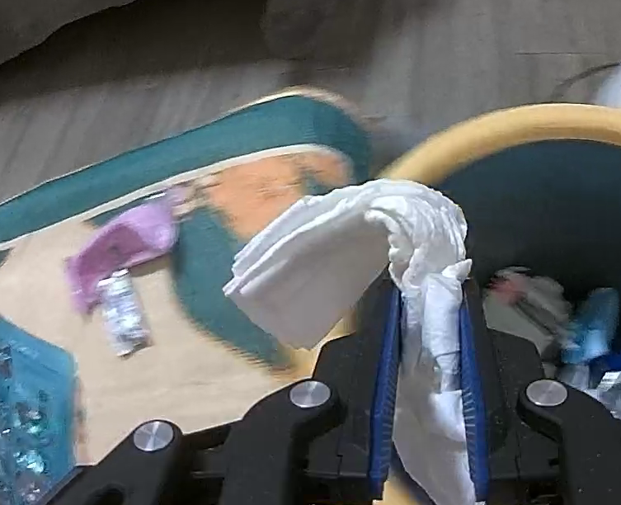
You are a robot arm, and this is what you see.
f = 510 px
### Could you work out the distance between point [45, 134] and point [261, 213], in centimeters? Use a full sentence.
The distance from point [45, 134] to point [261, 213] is 78.9 centimeters.

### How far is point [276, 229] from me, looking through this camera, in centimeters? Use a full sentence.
The estimated depth of point [276, 229] from the camera is 12.5 centimeters.

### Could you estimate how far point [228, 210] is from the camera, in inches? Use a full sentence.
The range from the camera to point [228, 210] is 13.6 inches.

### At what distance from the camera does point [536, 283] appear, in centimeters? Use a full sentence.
Point [536, 283] appears at a camera distance of 38.7 centimeters.

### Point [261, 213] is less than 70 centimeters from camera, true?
yes

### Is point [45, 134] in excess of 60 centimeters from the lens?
yes

